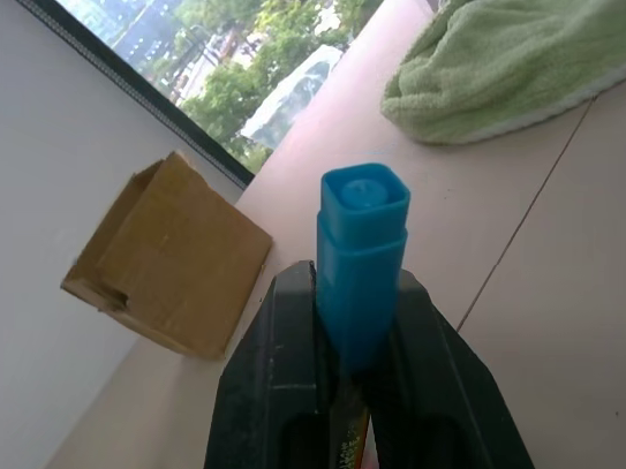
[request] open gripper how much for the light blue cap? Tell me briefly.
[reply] Roughly 1.1 cm.
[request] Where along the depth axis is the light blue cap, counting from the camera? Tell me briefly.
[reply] About 5.9 cm.
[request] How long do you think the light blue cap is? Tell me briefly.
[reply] Around 3.2 cm long.
